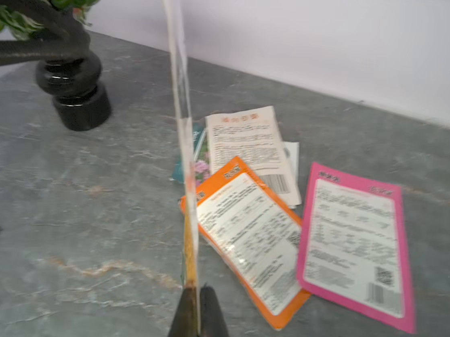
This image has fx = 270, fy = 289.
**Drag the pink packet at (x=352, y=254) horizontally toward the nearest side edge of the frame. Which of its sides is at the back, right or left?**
Left.

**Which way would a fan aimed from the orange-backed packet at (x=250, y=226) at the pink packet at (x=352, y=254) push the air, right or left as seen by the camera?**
Right.

